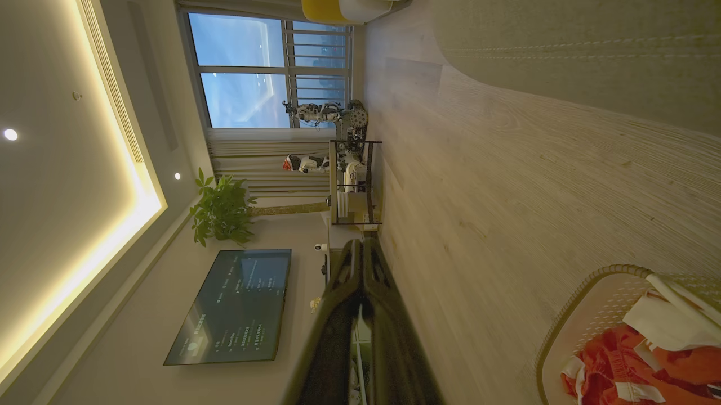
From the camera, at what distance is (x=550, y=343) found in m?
0.441

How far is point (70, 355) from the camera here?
2.213m

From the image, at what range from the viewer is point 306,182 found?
404.8cm

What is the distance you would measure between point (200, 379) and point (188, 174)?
2.982m

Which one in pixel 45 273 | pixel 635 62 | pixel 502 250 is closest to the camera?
pixel 635 62

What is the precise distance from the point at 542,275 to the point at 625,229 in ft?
0.761

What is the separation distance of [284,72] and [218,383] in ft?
11.559

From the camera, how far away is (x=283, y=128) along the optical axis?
3.945 m

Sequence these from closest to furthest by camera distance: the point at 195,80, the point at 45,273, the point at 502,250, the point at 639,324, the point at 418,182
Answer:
the point at 639,324 < the point at 502,250 < the point at 418,182 < the point at 45,273 < the point at 195,80

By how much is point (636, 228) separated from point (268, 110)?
13.691 feet

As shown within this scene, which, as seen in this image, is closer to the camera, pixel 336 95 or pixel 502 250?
pixel 502 250

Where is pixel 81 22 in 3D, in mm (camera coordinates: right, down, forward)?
(-2590, -1694, 2494)

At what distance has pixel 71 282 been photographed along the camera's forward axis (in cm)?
247.2

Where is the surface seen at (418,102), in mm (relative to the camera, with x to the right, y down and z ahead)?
(312, -535, 1493)

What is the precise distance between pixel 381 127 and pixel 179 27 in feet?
9.170

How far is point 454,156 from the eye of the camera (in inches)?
43.48

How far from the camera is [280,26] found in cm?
347.5

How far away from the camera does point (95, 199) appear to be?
2750 mm

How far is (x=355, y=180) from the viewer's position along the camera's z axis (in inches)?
124.87

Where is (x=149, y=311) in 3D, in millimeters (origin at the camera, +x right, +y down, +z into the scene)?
(-1951, 1005, 2588)

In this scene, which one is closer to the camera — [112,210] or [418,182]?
[418,182]

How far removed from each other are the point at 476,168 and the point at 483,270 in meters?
0.337

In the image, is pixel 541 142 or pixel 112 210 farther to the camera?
pixel 112 210
